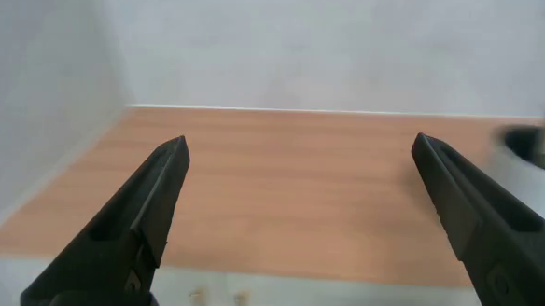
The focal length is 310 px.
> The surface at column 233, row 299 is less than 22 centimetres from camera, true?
No
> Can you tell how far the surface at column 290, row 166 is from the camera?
Looks like 73.0 centimetres.
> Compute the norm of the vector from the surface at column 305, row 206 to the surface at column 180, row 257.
I'd say 25.3 centimetres.
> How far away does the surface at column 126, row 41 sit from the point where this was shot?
Roughly 91.7 centimetres from the viewpoint.
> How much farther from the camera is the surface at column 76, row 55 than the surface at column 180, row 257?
By about 26.2 centimetres.
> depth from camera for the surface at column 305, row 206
The depth is 61.8 centimetres.
